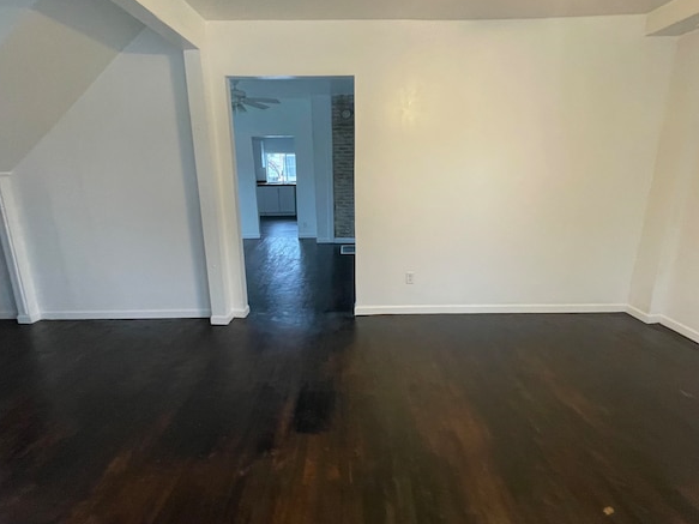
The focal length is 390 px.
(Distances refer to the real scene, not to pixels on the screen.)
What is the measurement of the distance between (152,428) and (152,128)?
2.50 meters

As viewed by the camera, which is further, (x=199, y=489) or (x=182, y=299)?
(x=182, y=299)

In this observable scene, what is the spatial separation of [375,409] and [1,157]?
12.0 feet

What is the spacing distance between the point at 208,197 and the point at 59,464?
7.13 feet

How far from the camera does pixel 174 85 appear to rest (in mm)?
3343

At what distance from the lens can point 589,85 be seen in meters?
3.32

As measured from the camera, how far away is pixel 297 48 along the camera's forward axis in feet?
10.7

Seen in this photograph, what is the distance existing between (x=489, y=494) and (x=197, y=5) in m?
3.61

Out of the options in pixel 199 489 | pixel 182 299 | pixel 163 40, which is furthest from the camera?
pixel 182 299

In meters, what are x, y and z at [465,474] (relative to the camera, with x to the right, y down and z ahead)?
(0.55, 1.01, 1.87)

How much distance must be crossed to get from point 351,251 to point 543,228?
337 cm

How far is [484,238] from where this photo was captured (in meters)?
3.69

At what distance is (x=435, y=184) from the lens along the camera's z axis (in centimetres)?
356

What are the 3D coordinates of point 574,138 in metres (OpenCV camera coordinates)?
(2.00, -1.10, 3.43)

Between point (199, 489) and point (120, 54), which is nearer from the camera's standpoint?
point (199, 489)

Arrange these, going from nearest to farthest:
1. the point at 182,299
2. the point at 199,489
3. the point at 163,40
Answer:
the point at 199,489 → the point at 163,40 → the point at 182,299

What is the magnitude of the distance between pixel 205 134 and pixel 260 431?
2423mm

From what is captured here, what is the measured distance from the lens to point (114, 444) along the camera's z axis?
2.12 metres

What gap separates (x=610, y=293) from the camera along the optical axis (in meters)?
3.79

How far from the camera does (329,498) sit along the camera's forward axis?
175cm

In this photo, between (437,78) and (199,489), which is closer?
(199,489)

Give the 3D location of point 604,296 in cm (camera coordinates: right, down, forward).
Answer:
(250, 34, 380)

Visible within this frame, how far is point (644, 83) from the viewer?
3.31m
